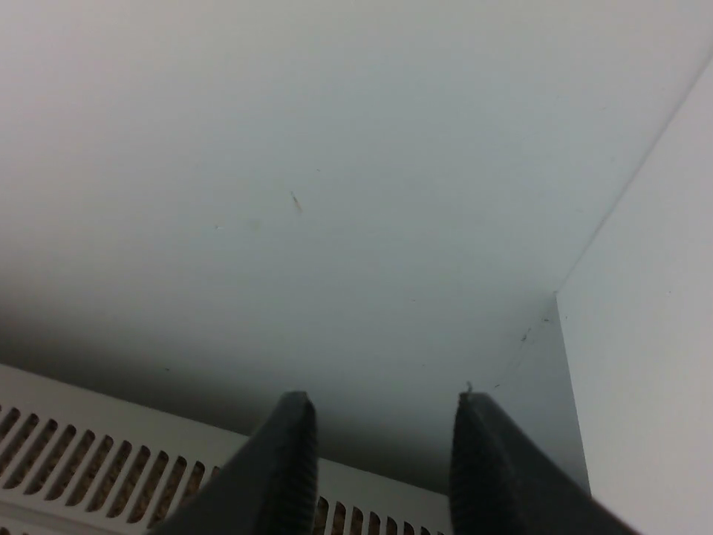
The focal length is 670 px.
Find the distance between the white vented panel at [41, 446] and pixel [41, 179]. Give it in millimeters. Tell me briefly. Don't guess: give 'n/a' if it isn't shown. Best guess: 245 mm.
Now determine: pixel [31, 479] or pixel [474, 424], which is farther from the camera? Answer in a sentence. Pixel [31, 479] is further away.
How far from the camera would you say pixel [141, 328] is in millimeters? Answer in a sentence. The camera is 705 mm from pixel [141, 328].
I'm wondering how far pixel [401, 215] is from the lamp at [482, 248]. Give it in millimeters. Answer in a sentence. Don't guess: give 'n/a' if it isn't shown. n/a
